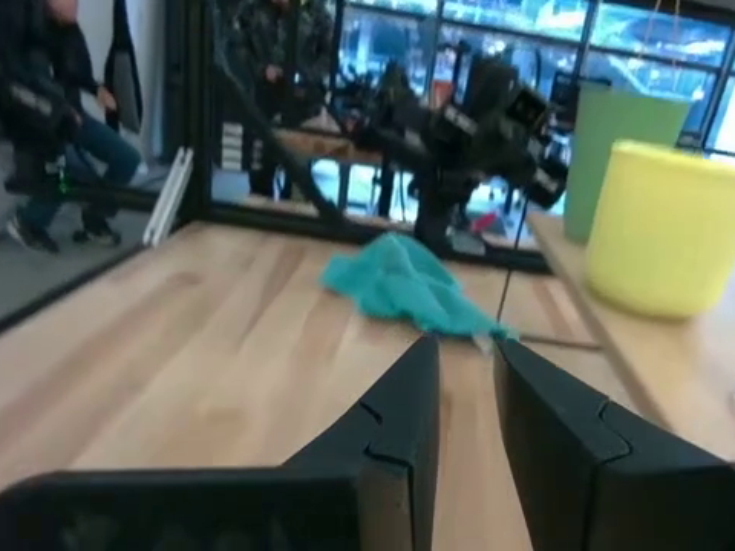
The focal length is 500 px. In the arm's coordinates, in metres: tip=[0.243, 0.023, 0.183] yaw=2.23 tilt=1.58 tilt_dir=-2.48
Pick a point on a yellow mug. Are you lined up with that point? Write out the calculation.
Yellow mug: at (665, 222)
Going straight down, the gripper lands: below the image
Error right in the image ≈ 0.116 m
Error up in the image ≈ 0.168 m
Image right, in the arm's axes = (cos(yaw), sin(yaw)) = (cos(2.23), sin(2.23)) = (-0.612, 0.790)
Image up, in the arm's axes = (-sin(yaw), cos(yaw)) = (-0.790, -0.612)
Move = error right × image right + error up × image up = 0.116 × (-0.612, 0.790) + 0.168 × (-0.790, -0.612) = (-0.204, -0.011) m
Target = tip + move = (0.243, 0.023) + (-0.204, -0.011) = (0.039, 0.012) m
Length of the move = √((-0.204)² + (-0.011)²) = 0.204 m
Lined up (within 0.02 m)? 0.204 ≥ 0.02, so no
